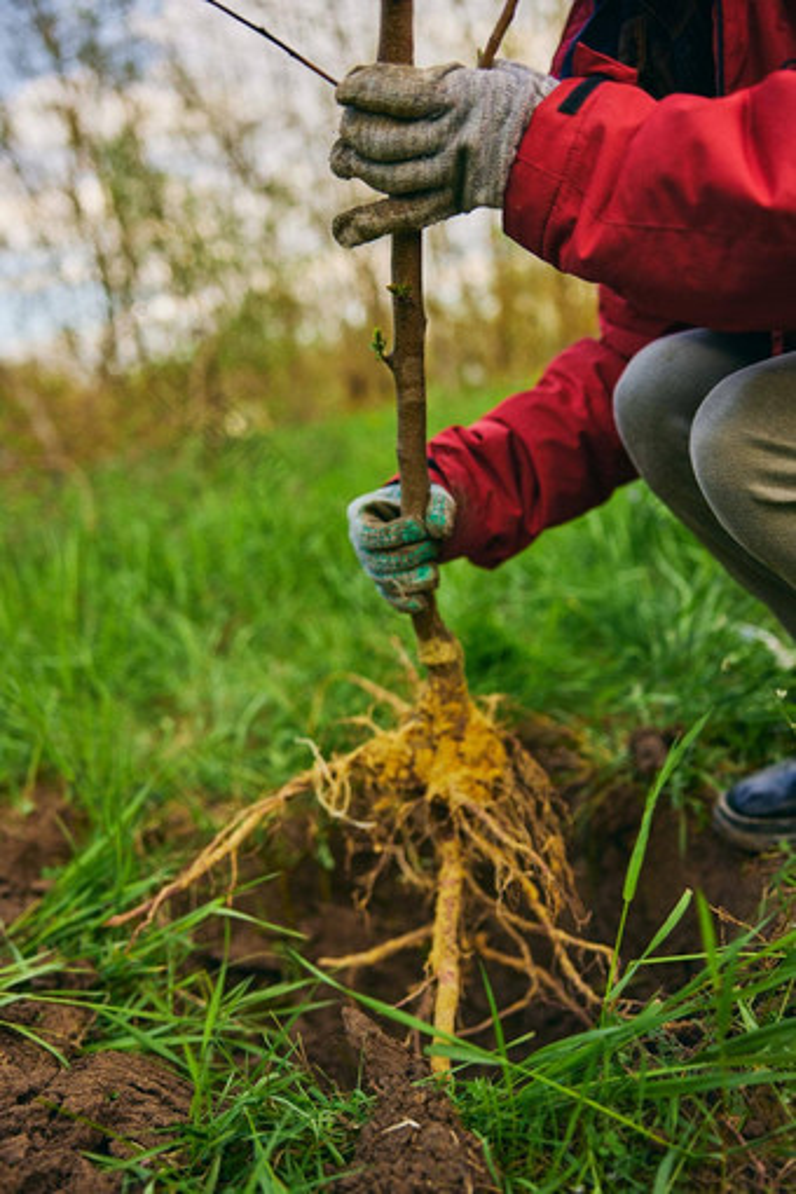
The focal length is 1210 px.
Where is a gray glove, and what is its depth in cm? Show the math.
Location: (429, 141)
Edge pixels: (333, 225), (546, 76)
Size in pixels = √((546 − 333)² + (225 − 76)²) = 260 px
Real size ≈ 16.4 cm
Depth = focal length × real size / size in pixels = 1210 × 16.4 / 260 = 76.3 cm
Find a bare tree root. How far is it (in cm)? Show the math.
Location: (443, 853)
Edge pixels: (312, 769), (607, 956)
Size in pixels = √((607 − 312)² + (956 − 769)²) = 349 px
Real size ≈ 28.9 cm
Depth = focal length × real size / size in pixels = 1210 × 28.9 / 349 = 100.2 cm
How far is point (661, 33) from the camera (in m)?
0.864
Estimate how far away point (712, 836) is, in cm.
101.0
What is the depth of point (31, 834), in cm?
108.5
